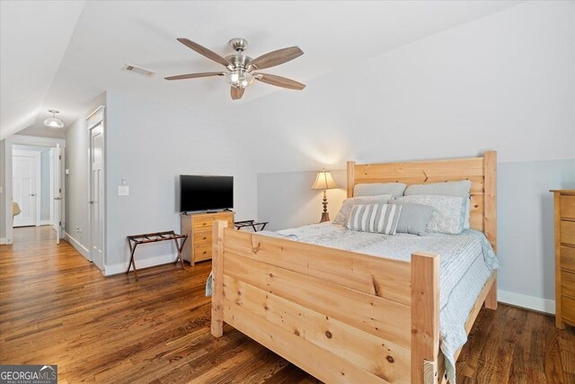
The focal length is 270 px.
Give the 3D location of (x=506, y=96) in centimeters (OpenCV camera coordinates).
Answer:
(184, -80, 226)

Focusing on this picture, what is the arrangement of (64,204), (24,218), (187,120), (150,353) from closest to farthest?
(150,353) → (187,120) → (64,204) → (24,218)

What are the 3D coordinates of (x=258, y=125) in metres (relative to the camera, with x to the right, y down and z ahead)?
(-0.47, -1.08, 4.36)

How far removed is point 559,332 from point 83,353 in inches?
137

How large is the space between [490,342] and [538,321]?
642 millimetres

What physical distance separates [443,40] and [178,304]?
3403mm

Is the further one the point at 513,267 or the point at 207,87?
the point at 207,87

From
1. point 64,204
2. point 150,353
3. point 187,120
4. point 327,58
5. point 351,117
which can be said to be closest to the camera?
point 150,353

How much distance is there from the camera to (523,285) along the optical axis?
2436 millimetres

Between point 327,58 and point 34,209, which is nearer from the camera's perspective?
point 327,58

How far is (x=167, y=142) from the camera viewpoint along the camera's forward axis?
3982mm

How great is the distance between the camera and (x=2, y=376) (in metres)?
1.57

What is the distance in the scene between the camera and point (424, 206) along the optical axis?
7.70 ft

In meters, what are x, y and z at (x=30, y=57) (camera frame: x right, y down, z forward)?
(-1.93, -1.01, 2.02)

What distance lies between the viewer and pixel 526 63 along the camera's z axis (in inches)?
82.7

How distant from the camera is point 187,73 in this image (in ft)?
9.93

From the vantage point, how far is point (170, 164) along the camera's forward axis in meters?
4.03

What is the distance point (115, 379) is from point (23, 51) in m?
2.24

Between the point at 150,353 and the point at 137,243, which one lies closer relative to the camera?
the point at 150,353

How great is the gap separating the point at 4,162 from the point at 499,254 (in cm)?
820

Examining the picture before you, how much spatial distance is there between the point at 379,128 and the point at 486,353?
2.26 metres

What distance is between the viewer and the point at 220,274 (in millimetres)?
2082

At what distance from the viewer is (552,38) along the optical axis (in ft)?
6.44
